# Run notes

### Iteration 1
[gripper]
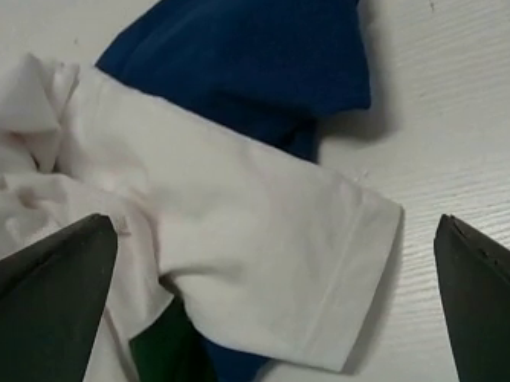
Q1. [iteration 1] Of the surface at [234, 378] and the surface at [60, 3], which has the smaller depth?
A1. the surface at [234, 378]


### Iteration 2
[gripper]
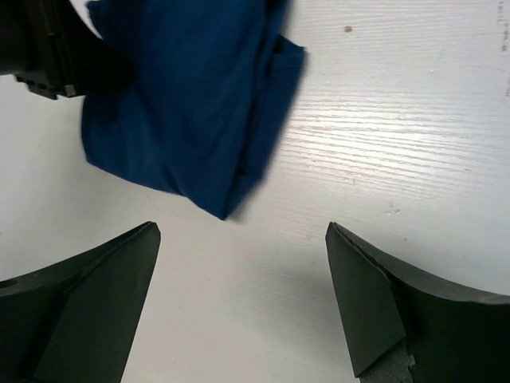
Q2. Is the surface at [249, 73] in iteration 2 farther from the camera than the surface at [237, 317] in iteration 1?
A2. no

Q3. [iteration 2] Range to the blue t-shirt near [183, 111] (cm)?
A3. 30.9 centimeters

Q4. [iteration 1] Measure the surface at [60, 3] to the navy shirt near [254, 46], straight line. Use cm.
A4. 30.7 centimeters

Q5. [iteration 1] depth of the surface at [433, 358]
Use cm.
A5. 30.6 centimeters

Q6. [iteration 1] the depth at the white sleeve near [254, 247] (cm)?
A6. 33.5 centimeters

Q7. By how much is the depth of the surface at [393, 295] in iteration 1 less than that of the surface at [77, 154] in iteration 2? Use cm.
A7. 5.8 centimeters

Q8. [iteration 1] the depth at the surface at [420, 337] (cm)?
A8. 31.2 centimeters

